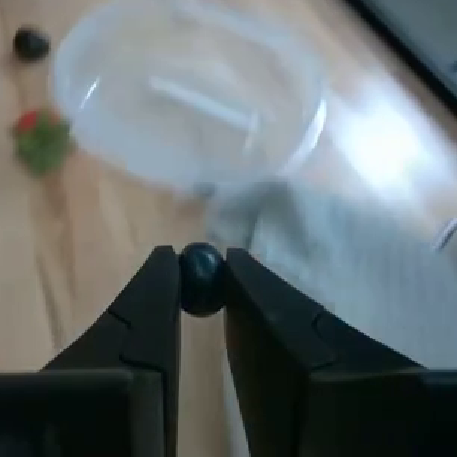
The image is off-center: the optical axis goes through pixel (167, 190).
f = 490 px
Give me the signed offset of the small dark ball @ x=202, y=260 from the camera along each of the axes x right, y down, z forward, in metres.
(0.008, 0.016, 0.106)

